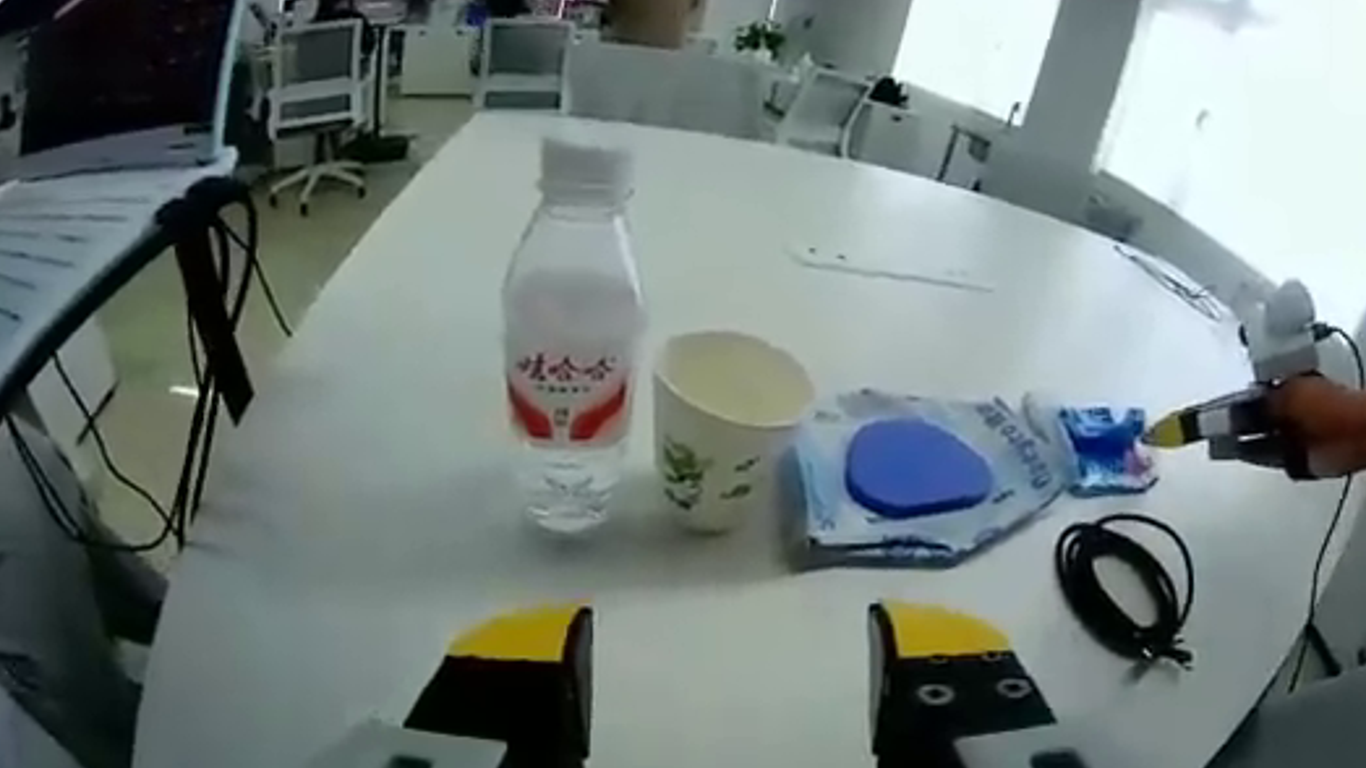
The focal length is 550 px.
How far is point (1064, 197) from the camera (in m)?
1.717
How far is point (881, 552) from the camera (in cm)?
27.0
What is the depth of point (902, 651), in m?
0.088
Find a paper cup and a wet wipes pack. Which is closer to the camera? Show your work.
Paper cup: pixel (730, 427), depth ~ 22.1 cm
Wet wipes pack: pixel (918, 474), depth ~ 32.2 cm
Comparison: 22.1 < 32.2
Closer to the camera: paper cup
